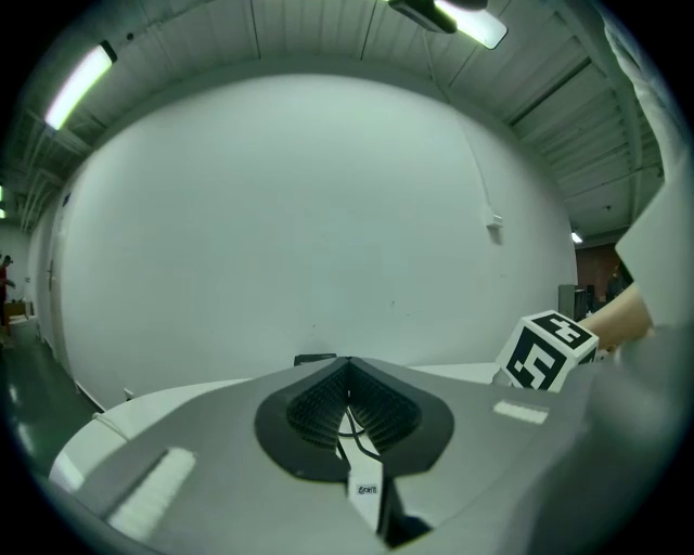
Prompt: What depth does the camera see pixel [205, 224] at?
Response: approx. 0.424 m

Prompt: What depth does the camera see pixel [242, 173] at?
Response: approx. 0.453 m

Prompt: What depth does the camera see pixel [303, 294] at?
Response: approx. 0.457 m

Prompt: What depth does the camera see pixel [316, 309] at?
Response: approx. 0.459 m

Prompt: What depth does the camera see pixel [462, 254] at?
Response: approx. 0.549 m

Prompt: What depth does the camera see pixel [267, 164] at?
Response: approx. 0.467 m

